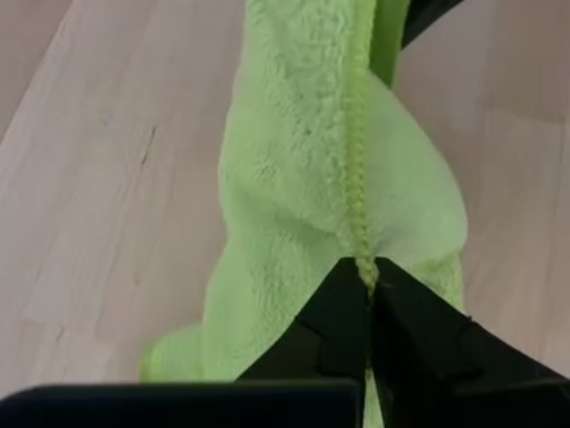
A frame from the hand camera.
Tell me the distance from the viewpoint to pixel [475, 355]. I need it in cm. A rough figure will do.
6 cm.

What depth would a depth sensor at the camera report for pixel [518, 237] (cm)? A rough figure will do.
24 cm.

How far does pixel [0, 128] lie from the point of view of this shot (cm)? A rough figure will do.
26 cm.

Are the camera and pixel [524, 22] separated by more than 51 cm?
No.

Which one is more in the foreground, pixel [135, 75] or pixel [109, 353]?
Pixel [109, 353].

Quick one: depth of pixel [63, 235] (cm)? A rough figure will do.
25 cm.

